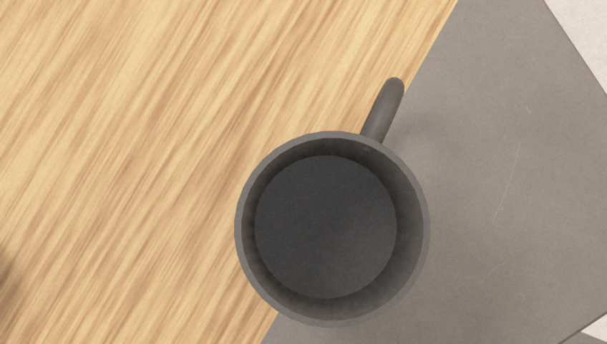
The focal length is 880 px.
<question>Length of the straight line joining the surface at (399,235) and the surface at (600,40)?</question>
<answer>Close to 107.5 centimeters.</answer>
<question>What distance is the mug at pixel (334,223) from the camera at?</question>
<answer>Close to 47.1 centimeters.</answer>
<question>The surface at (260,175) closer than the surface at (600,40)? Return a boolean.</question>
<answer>True</answer>
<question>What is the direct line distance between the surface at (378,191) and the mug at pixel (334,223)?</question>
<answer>Close to 2.9 centimeters.</answer>
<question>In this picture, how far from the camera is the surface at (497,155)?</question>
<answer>47.8 centimeters or so.</answer>
